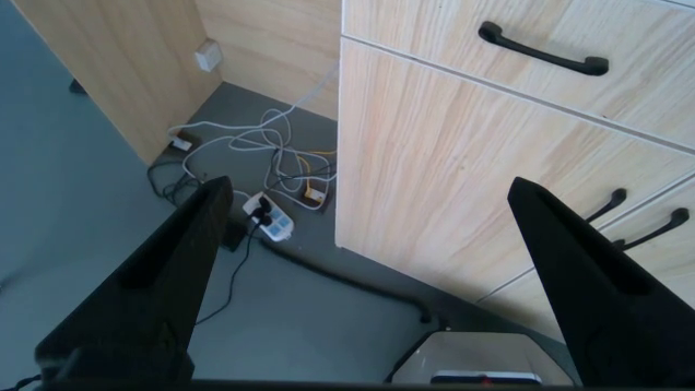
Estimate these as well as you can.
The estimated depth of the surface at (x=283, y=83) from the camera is 1243 millimeters.
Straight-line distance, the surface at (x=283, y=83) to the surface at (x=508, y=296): 947 millimeters.
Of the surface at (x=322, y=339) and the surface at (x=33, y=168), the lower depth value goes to the surface at (x=322, y=339).
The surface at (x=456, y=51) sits 416 millimeters from the camera.
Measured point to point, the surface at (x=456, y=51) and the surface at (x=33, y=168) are 1346 millimeters apart.
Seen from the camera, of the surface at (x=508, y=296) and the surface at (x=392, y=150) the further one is the surface at (x=508, y=296).
